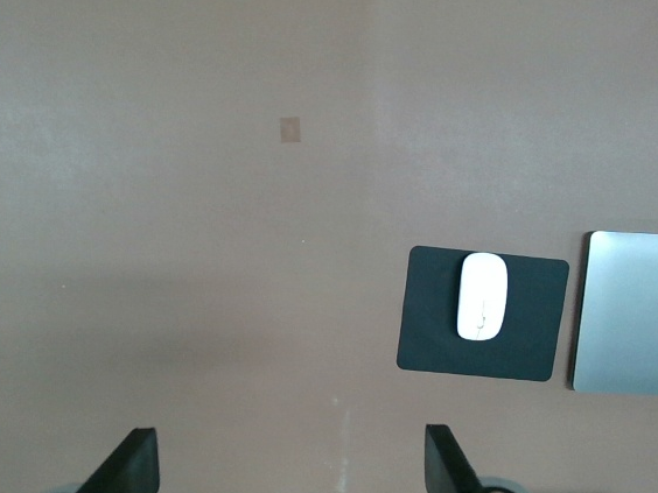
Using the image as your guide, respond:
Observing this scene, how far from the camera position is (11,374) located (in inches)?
22.50

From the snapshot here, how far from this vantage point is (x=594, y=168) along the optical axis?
57.0 centimetres

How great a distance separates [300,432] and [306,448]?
0.075 ft

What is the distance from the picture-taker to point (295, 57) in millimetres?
547

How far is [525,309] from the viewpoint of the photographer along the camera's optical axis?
1.915 feet

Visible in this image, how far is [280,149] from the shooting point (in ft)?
1.825

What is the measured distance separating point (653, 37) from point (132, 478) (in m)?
0.698

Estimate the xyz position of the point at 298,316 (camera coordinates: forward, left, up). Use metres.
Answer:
(0.576, 0.040, -0.090)

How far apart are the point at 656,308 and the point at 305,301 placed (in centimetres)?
45.3

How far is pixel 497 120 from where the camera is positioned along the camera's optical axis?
0.561 m

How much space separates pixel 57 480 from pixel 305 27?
0.668 m

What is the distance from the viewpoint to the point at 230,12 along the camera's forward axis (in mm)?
539

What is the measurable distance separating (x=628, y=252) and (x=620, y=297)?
0.059m

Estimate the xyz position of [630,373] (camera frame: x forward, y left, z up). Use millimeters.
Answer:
(590, -397, -168)

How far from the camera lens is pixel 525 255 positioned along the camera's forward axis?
1.896 ft

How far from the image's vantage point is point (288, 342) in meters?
0.578

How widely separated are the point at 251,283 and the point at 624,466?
1.850 feet

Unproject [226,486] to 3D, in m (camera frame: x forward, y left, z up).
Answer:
(0.593, 0.138, -0.325)
